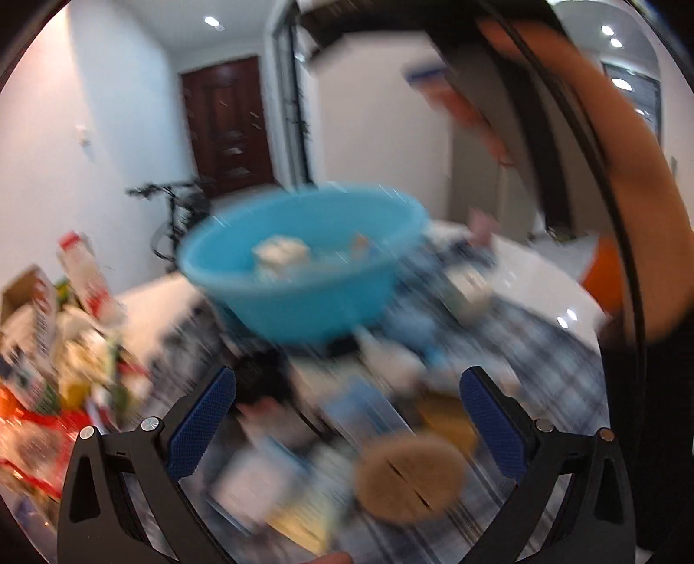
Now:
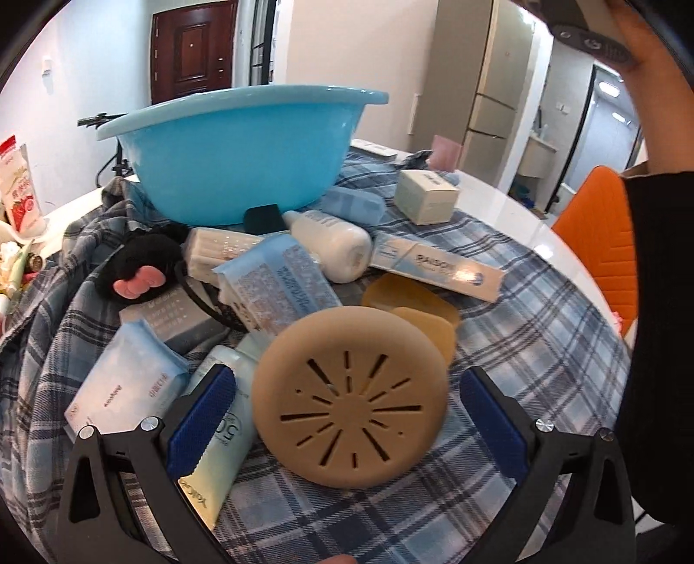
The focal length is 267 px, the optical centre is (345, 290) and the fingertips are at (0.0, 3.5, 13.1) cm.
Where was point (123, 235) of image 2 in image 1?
[220, 351]
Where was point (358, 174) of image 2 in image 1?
[409, 273]
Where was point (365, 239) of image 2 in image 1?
[419, 365]
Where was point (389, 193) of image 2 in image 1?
[436, 290]
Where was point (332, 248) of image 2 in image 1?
[396, 377]
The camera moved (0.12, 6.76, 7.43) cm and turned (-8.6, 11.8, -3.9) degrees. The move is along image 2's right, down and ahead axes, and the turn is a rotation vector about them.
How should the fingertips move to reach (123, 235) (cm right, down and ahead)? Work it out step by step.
In image 1: (220, 351)
Lens distortion: too large to triangulate
Estimated depth ≈ 17.8 cm
Right of the camera ≈ -20.5 cm
Down from the camera ≈ -5.0 cm
From the fingertips = (right, down, depth) - fingertips = (-20.5, -5.0, 17.8) - (0.0, 3.5, 13.1) = (-20.5, -8.5, 4.7) cm
Between the fingers? no
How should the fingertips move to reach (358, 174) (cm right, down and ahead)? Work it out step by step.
In image 1: (409, 273)
Lens distortion: too large to triangulate
Estimated depth ≈ 31.8 cm
Right of the camera ≈ 1.7 cm
Down from the camera ≈ -14.8 cm
From the fingertips = (right, down, depth) - fingertips = (1.7, -14.8, 31.8) - (0.0, 3.5, 13.1) = (1.7, -18.3, 18.7) cm
Between the fingers? no
